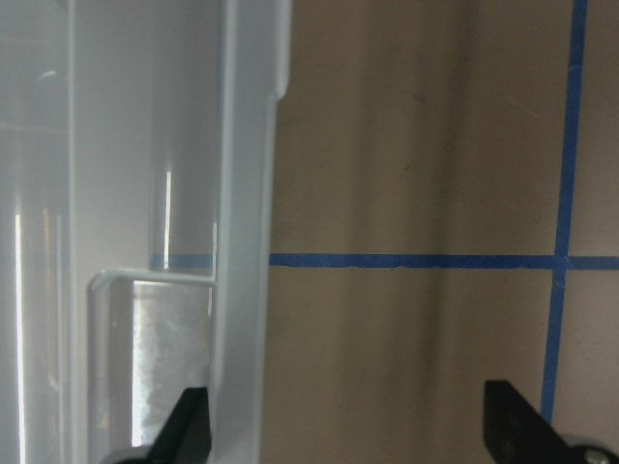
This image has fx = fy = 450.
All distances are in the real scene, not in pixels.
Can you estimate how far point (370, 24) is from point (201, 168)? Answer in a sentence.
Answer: distance from point (201, 168) to point (370, 24) is roughly 5.9 inches
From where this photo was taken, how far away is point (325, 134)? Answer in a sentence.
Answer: Seen from the camera, point (325, 134) lies at a depth of 12.3 inches.
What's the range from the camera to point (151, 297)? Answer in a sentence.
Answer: From the lens, point (151, 297) is about 11.9 inches away.
